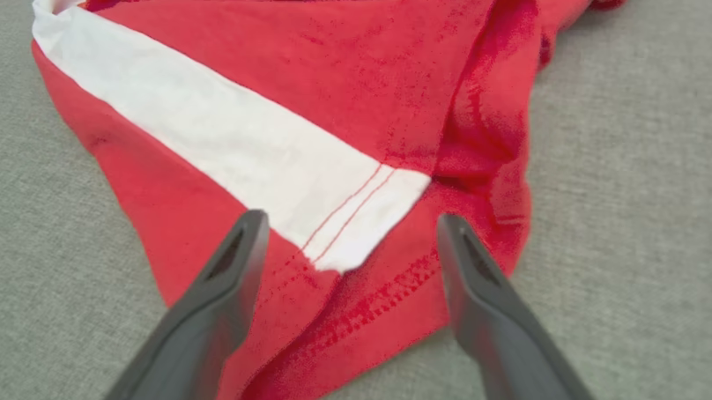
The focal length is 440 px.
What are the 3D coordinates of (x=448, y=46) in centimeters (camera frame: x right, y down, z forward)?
(2.7, -4.6, 12.8)

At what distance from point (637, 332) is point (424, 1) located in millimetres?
113

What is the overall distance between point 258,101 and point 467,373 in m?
0.11

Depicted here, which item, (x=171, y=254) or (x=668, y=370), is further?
(x=171, y=254)

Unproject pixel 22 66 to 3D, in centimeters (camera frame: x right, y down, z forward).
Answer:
(-18.5, -7.4, 23.4)

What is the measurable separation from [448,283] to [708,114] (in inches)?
4.83

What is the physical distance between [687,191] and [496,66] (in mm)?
68

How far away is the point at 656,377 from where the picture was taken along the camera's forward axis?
9.6 cm

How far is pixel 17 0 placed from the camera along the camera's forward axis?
316 mm

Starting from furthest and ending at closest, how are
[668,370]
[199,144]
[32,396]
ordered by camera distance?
1. [199,144]
2. [32,396]
3. [668,370]

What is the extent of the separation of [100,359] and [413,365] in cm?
8.8

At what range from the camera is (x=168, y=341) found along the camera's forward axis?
71mm

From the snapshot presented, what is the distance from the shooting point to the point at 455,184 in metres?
0.13

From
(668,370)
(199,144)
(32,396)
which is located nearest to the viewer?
(668,370)

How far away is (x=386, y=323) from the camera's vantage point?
0.11 meters

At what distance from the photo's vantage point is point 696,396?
0.09m

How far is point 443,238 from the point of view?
98mm

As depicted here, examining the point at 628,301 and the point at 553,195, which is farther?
the point at 553,195

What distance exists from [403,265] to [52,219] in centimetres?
13.0

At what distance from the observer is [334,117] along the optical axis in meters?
0.14

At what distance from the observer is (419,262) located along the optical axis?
116 millimetres

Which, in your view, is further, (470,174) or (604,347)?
(470,174)

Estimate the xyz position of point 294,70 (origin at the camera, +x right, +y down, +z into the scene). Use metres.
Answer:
(-0.022, -0.048, 0.157)
